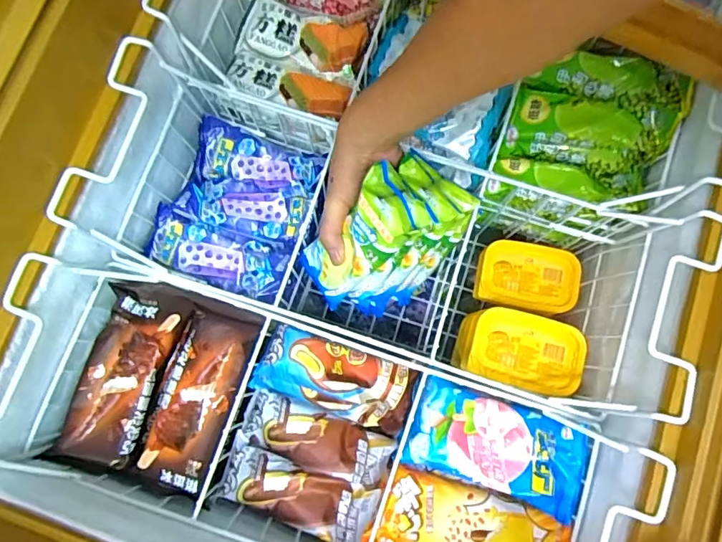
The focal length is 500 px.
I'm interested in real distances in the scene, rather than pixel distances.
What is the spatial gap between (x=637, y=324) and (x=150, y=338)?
0.51 m

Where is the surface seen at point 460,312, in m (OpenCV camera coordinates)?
(0.140, 0.058, 0.713)

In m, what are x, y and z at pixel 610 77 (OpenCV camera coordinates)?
(0.285, -0.220, 0.575)

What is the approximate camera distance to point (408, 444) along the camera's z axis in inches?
20.04

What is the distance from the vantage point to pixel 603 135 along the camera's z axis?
1.862 feet

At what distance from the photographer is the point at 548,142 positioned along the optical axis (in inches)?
23.15

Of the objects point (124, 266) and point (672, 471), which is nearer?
point (672, 471)

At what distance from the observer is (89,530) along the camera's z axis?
0.41m

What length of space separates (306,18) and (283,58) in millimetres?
55

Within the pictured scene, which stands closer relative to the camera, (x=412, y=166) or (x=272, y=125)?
(x=412, y=166)

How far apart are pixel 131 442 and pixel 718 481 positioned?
53.5 cm

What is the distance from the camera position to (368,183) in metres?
0.47

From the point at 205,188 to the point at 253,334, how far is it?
207mm

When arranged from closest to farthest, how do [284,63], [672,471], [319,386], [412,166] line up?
[672,471], [412,166], [319,386], [284,63]

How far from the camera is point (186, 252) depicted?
57.6cm

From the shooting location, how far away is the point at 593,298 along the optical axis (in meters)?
0.60

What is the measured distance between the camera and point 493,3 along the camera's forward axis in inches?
12.91

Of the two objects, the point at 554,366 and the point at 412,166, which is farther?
the point at 554,366

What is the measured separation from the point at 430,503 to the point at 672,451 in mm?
224

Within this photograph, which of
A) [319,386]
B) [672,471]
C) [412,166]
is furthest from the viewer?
[319,386]

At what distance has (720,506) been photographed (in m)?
0.38

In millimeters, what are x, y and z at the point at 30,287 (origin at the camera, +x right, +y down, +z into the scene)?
(-287, 15, 438)

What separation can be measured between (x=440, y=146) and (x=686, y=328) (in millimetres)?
332
